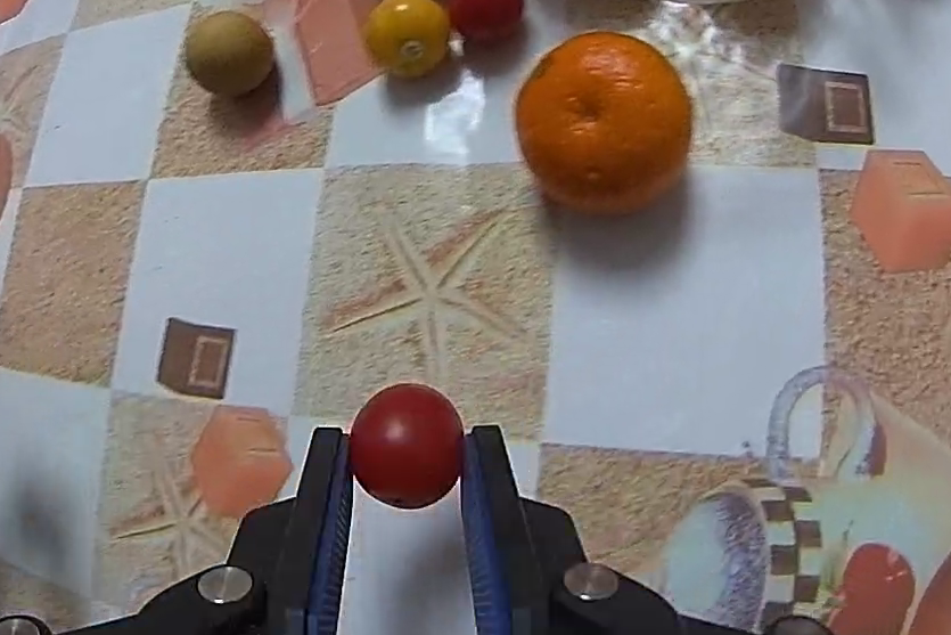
nearer to lens (the red tomato at x=409, y=430 / the small yellow tomato at x=409, y=29) = The red tomato
the red tomato at x=409, y=430 width, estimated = 2 cm
